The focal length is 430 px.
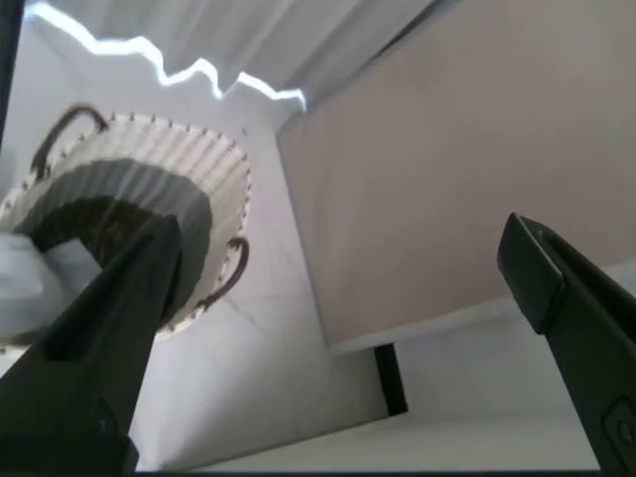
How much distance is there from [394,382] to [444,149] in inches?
29.29

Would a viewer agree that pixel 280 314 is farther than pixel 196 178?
Yes

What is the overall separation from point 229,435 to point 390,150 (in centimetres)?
87.3

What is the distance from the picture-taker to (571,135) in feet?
3.025

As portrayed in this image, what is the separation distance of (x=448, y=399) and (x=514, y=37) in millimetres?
956

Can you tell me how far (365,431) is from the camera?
1.138 metres

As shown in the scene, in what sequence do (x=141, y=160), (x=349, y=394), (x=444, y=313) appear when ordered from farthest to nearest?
(x=349, y=394), (x=444, y=313), (x=141, y=160)

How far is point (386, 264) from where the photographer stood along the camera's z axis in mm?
1212

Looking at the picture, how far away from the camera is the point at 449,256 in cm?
109.0

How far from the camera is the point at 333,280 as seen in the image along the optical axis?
1342 mm

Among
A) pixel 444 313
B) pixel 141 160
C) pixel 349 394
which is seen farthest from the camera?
pixel 349 394

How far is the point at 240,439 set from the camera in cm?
107.0

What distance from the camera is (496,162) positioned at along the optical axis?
3.369 feet

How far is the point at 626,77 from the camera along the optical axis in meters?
0.861

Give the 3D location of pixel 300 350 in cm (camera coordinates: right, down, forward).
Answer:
(-5.2, 33.3, 127.6)

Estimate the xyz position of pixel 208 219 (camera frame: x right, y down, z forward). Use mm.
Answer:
(-227, -40, 886)

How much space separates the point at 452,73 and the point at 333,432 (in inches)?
40.90

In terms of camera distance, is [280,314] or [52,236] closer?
[52,236]

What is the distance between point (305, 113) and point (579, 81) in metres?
0.833

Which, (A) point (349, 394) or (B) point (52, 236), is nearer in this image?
(B) point (52, 236)

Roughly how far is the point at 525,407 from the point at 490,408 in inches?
3.57

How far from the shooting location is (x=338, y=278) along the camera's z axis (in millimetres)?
1325

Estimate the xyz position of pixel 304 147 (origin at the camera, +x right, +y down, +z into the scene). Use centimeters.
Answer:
(-4.7, -31.2, 147.0)
